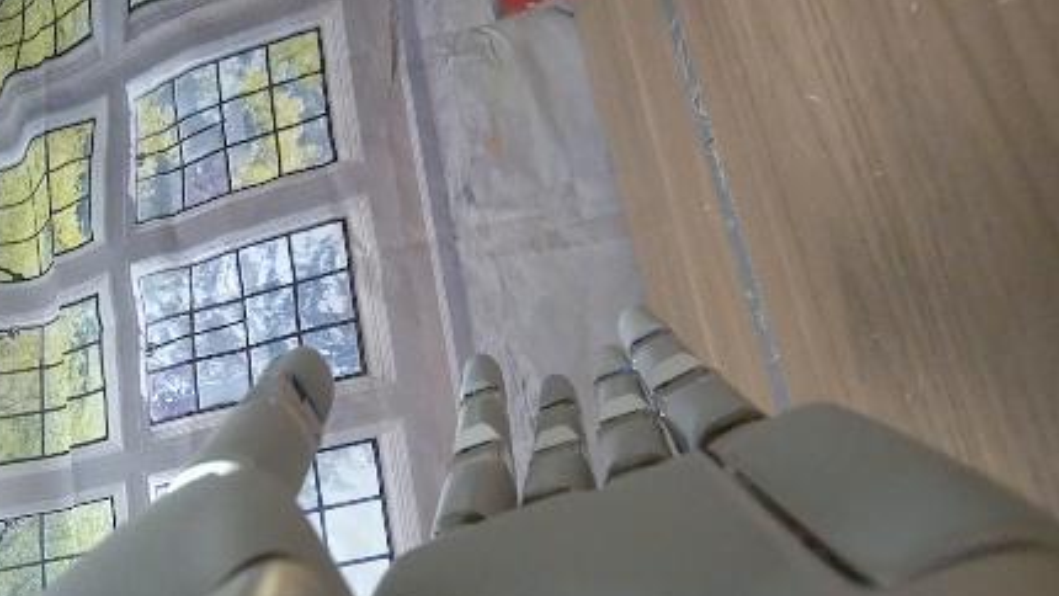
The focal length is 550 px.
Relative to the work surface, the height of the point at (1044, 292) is 0 inches.
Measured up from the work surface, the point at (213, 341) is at 19 inches.
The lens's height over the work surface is 5 inches.
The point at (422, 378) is 10 inches above the work surface.
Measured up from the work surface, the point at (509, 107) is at 4 inches.
